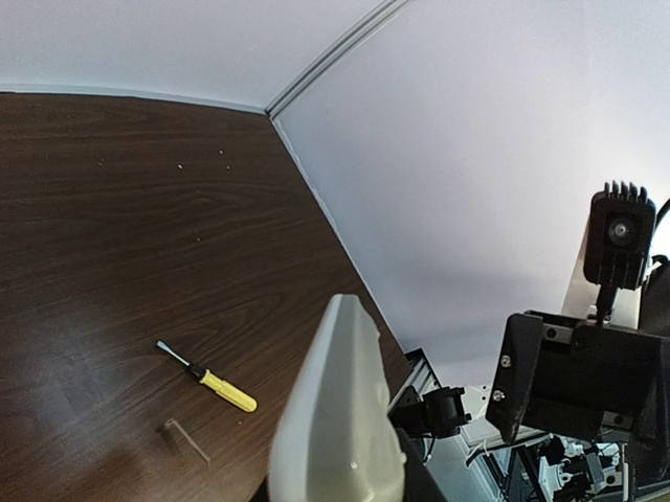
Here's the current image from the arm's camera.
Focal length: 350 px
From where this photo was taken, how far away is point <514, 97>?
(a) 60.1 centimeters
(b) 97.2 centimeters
(a)
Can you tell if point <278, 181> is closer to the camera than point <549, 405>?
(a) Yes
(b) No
(b)
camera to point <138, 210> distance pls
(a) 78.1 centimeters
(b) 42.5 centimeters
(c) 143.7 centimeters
(b)
